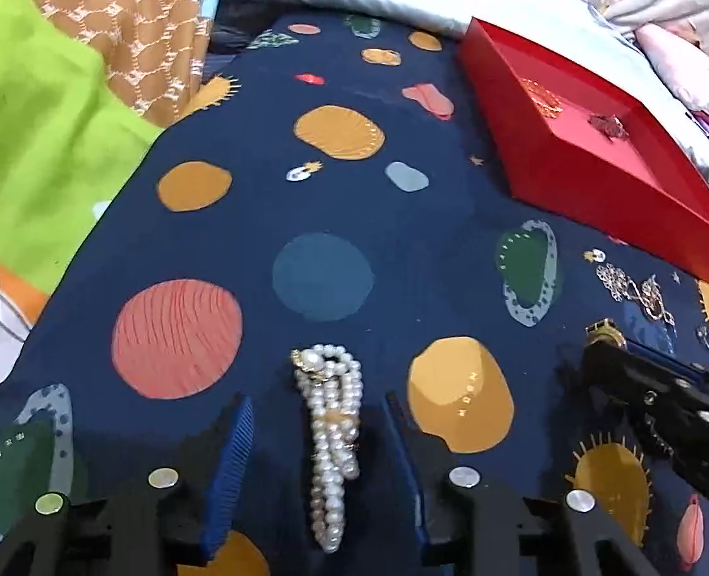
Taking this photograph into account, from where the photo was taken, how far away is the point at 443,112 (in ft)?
0.874

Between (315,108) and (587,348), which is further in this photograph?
(315,108)

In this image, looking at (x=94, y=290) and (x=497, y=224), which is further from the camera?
(x=497, y=224)

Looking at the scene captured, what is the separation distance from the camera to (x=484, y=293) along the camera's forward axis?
175 mm

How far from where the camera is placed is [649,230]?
21.8 centimetres

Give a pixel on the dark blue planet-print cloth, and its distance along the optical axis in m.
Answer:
(346, 214), 0.183 m

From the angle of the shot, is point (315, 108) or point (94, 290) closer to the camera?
point (94, 290)

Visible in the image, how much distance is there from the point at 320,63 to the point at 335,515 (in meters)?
0.298

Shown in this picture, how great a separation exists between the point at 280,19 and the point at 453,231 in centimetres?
31.5

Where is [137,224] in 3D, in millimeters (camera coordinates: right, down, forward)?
(-93, -29, 153)

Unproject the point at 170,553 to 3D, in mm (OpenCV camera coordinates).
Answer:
(-33, 50, 56)

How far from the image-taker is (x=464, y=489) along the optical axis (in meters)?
0.072

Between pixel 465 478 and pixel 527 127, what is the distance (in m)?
0.203

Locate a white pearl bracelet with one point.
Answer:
(332,441)

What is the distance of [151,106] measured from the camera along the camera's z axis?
0.796ft

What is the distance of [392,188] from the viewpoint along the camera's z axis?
201 millimetres

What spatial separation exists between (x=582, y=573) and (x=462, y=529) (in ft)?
0.088

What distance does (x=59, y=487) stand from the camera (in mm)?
89

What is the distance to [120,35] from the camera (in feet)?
0.699
